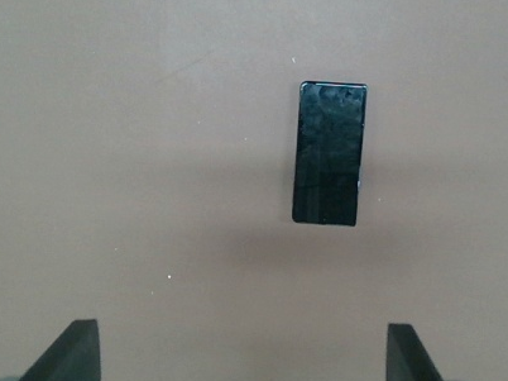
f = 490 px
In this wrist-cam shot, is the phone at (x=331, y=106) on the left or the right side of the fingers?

right

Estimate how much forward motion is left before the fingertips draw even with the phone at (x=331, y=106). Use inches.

14.8 in

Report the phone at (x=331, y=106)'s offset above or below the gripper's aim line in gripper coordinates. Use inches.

up 2.8 in

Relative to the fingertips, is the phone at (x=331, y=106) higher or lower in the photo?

higher

